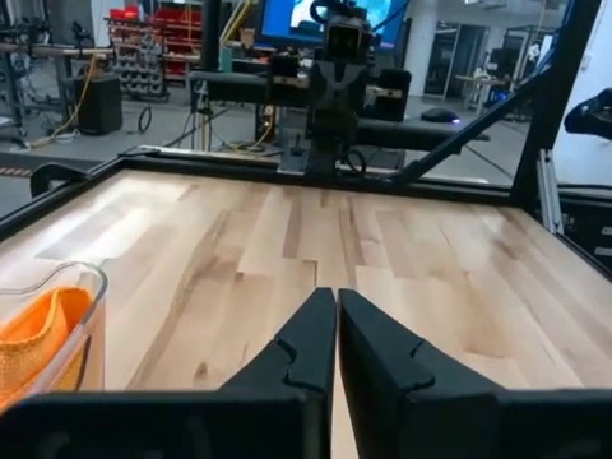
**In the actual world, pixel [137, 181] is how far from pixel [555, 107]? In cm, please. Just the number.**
60.7

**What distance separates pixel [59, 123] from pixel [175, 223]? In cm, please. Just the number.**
340.9

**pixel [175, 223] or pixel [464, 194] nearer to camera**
pixel [175, 223]

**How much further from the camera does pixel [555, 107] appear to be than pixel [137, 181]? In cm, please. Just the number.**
12.7

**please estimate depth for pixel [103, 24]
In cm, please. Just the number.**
351.7

